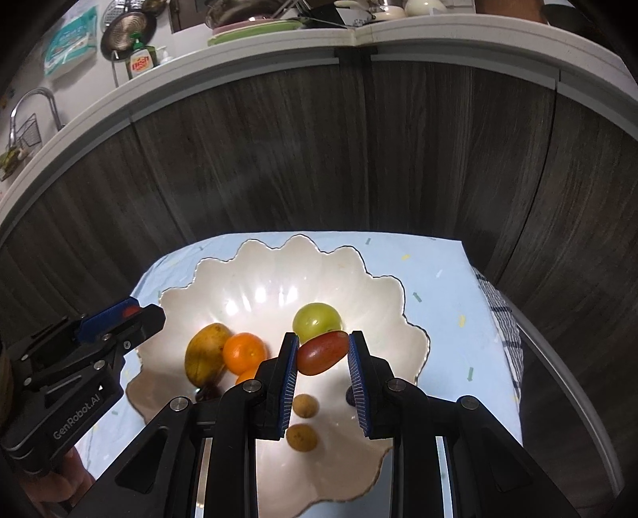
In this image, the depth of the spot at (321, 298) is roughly 277 mm.
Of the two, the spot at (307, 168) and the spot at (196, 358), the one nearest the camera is the spot at (196, 358).
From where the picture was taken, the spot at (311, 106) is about 393 mm away.
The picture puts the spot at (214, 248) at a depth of 400 mm.
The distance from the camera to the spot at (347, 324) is 258 mm.
